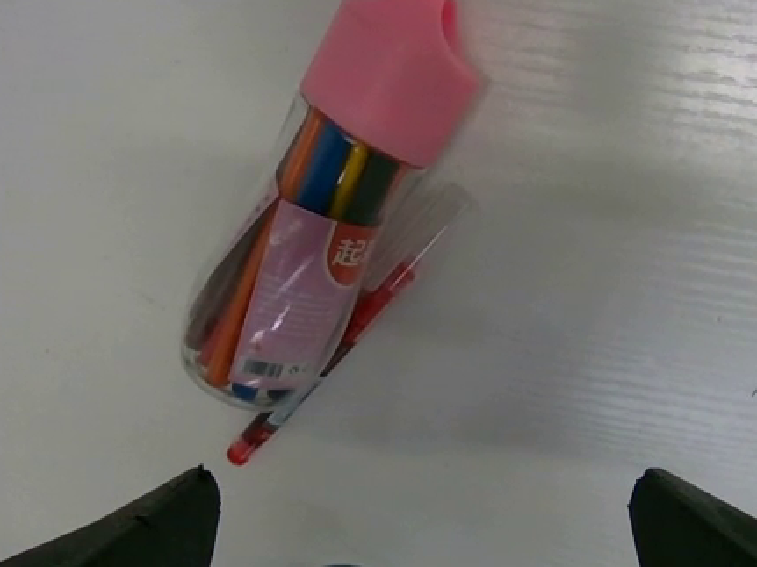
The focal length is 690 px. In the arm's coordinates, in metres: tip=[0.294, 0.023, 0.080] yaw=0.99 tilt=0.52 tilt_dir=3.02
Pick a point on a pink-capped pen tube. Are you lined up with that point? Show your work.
Pink-capped pen tube: at (327, 216)
Where the gripper would land: (494, 338)
Error right in the picture ≈ -0.042 m
Error up in the picture ≈ 0.046 m
Picture right, in the arm's axes = (cos(yaw), sin(yaw)) = (cos(0.99), sin(0.99)) = (0.549, 0.836)
Picture up, in the arm's axes = (-sin(yaw), cos(yaw)) = (-0.836, 0.549)
Move = error right · picture right + error up · picture up = -0.042 · (0.549, 0.836) + 0.046 · (-0.836, 0.549) = (-0.062, -0.010) m
Target = tip + move = (0.294, 0.023) + (-0.062, -0.010) = (0.232, 0.013) m
Length of the move = √((-0.062)² + (-0.010)²) = 0.063 m
Lined up (within 0.02 m)? 0.063 ≥ 0.02, so no
